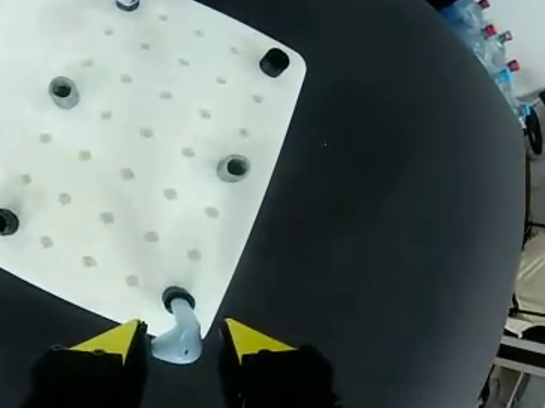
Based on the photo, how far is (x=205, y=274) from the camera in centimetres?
13.3

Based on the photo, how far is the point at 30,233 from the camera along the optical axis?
0.100m

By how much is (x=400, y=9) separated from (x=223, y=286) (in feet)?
0.870

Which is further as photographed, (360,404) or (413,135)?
(413,135)

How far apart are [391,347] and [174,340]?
0.524 feet

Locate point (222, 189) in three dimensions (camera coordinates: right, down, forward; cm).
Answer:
(-2.2, -0.7, 13.9)

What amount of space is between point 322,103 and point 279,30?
0.162 ft

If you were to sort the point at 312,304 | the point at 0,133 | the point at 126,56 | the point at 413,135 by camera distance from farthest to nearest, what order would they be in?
the point at 413,135, the point at 312,304, the point at 126,56, the point at 0,133

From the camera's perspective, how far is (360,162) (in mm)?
181

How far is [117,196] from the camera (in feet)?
0.387

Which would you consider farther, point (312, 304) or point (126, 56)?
point (312, 304)

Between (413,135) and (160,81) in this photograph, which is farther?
(413,135)

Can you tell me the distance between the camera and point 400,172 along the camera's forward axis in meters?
0.197

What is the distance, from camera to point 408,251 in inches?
7.78

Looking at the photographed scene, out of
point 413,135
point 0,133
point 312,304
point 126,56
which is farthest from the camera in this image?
point 413,135

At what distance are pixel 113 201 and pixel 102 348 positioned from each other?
0.065 m

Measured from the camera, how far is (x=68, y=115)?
0.110 meters

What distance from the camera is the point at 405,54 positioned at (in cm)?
21.6

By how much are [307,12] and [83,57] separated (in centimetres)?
13.8

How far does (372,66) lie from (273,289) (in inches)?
6.18

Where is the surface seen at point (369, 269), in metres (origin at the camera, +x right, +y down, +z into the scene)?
(0.059, 0.038, 0.181)

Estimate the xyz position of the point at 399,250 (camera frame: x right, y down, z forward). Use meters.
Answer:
(0.083, 0.029, 0.193)

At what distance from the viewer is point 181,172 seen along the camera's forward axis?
0.131 m
